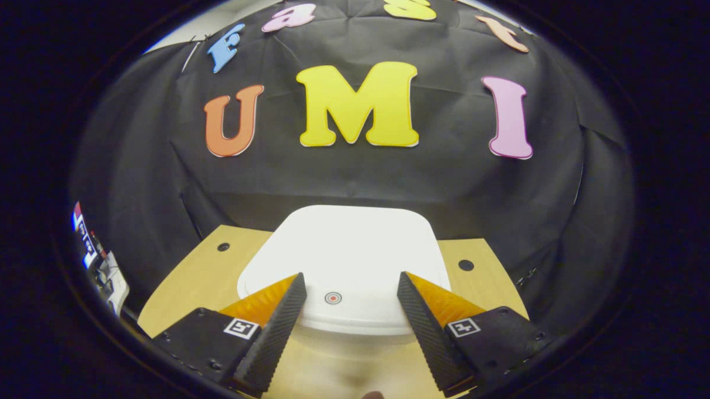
| nearer of the surface at (272, 145) and the surface at (386, 101) | The surface at (386, 101) |
| the surface at (409, 202) minus the surface at (397, 84) depth | 127 mm |
| the surface at (501, 250) observed depth | 553 mm |
| range the surface at (272, 145) to the surface at (397, 84) | 438 mm |
| measured distance the surface at (501, 250) to the surface at (409, 202) | 481 mm |
| distance from camera to the surface at (327, 148) | 526 mm |
